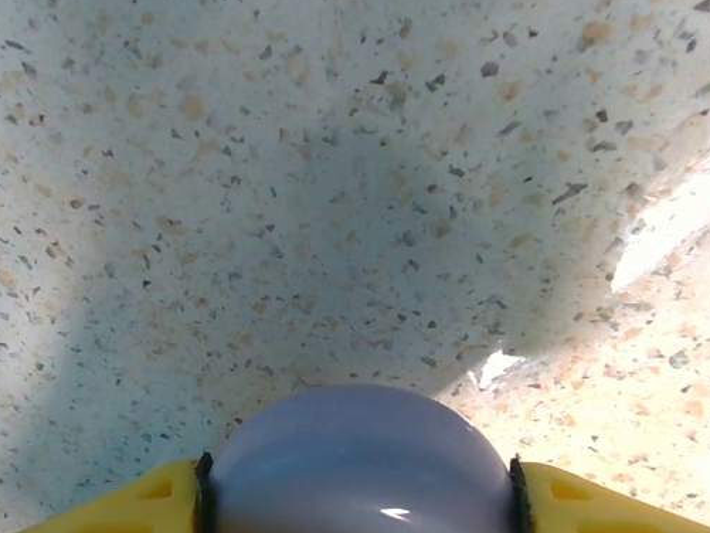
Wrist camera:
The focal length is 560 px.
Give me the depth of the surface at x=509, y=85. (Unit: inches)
~3.2 inches.
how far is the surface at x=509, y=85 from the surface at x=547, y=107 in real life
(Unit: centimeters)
~0.6 centimeters.
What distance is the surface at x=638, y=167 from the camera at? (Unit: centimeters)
~8.2 centimeters.
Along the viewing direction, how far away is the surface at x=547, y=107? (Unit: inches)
~3.2 inches.
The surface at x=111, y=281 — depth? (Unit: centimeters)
~11.7 centimeters.
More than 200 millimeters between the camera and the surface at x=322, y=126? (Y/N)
N.
